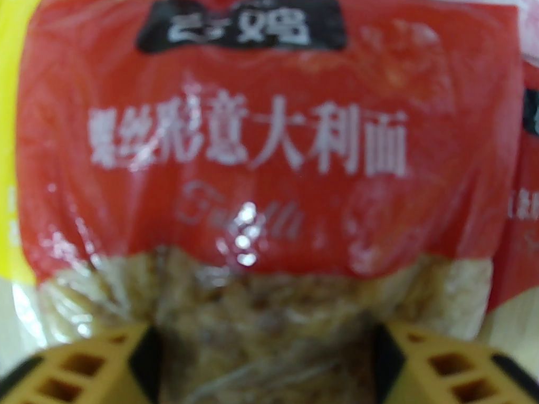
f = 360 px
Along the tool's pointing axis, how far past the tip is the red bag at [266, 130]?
1.3cm.
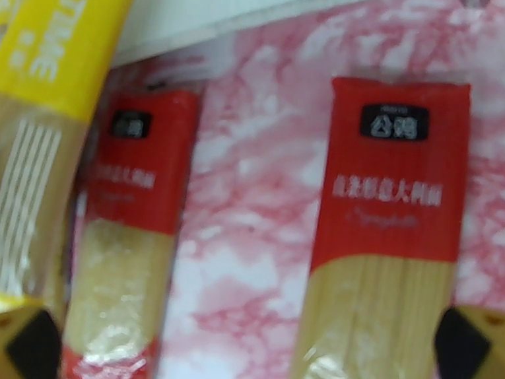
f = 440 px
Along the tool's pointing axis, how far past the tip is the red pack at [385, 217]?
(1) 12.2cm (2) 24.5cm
1
